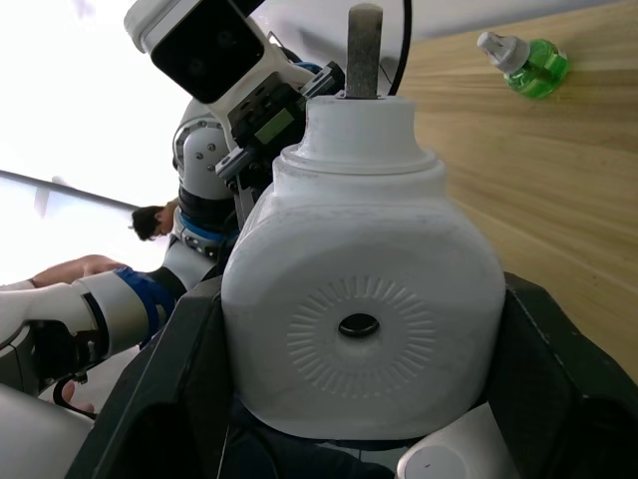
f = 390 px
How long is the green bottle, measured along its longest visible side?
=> From one end to the other, the green bottle is roughly 63 mm.
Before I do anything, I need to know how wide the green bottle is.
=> Edge to edge, the green bottle spans 43 mm.
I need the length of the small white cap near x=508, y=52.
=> The actual length of the small white cap near x=508, y=52 is close to 44 mm.
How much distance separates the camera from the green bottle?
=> Along the camera's viewing axis, the green bottle is 323 mm out.
